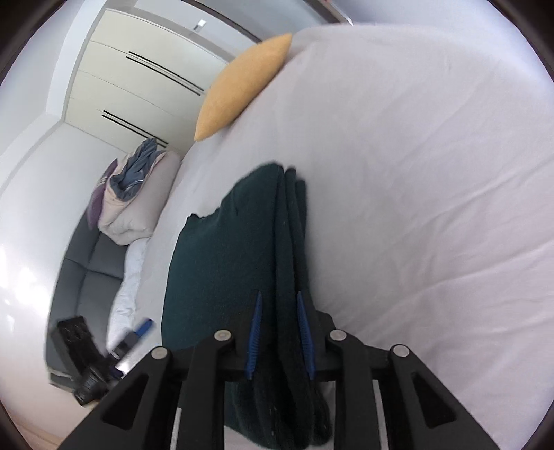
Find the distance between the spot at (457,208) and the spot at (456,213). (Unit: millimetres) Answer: 3
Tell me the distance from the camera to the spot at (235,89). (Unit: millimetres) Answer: 509
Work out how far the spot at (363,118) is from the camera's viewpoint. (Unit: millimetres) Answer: 174
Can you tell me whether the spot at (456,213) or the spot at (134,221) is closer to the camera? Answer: spot at (456,213)
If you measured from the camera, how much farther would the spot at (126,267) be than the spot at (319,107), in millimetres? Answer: 990
